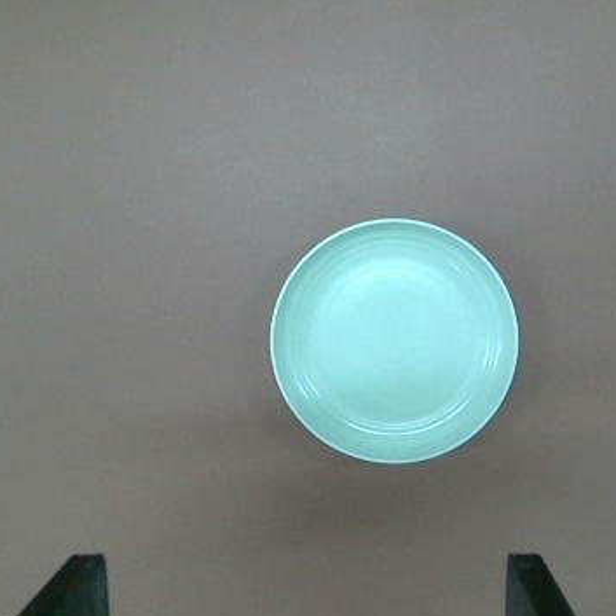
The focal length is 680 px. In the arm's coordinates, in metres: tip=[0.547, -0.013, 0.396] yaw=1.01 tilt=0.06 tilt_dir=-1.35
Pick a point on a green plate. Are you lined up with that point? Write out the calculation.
Green plate: at (393, 321)
Spot straight below the gripper: (358, 325)
Offset right in the image ~ 0.028 m
Offset up in the image ~ 0.004 m
Image right, in the arm's axes = (cos(yaw), sin(yaw)) = (cos(1.01), sin(1.01)) = (0.532, 0.847)
Image up, in the arm's axes = (-sin(yaw), cos(yaw)) = (-0.847, 0.532)
Move = offset right * image right + offset up * image up = 0.028 * (0.532, 0.847) + 0.004 * (-0.847, 0.532) = (0.012, 0.026) m
Target = tip + move = (0.547, -0.013) + (0.012, 0.026) = (0.559, 0.013) m
Length of the move = sqrt(0.012**2 + 0.026**2) = 0.029 m
Lined up (within 0.02 m)? 0.029 >= 0.02, so no
